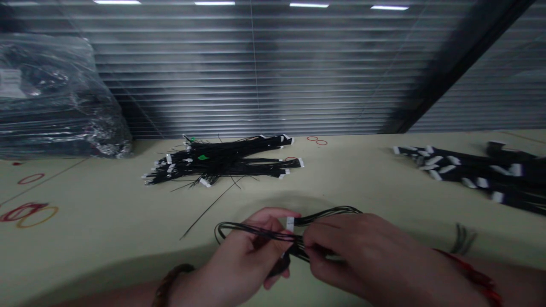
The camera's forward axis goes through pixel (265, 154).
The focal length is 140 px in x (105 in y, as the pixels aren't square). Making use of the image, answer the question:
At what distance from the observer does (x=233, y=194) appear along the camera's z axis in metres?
0.266

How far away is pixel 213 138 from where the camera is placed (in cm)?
48.3

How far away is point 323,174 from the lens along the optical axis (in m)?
0.315

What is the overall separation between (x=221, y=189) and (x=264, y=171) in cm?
10.5

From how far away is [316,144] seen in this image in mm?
445

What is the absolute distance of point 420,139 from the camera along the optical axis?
47.4cm

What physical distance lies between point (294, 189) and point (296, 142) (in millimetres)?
233

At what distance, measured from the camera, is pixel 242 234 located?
14.6 cm

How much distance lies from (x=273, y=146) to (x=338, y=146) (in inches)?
8.38

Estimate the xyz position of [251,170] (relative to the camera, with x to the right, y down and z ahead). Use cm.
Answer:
(-3.4, 4.9, 32.0)

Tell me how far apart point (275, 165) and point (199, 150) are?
0.225 metres

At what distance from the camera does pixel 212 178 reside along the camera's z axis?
293 mm

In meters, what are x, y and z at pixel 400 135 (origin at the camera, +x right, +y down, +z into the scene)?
(0.502, -0.094, 0.507)

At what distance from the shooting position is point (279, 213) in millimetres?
164

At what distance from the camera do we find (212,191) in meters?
0.270

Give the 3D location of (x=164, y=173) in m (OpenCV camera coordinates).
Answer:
(-0.227, 0.056, 0.302)
